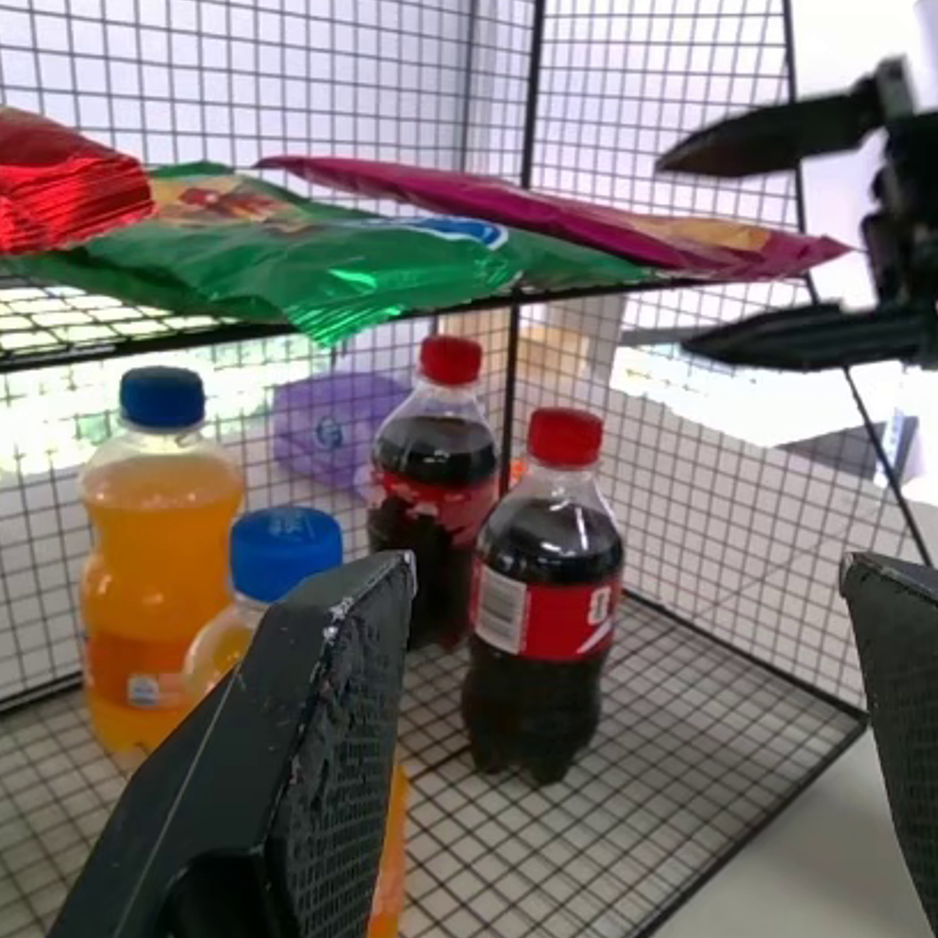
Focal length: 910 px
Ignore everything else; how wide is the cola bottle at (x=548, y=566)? about 5.5 centimetres
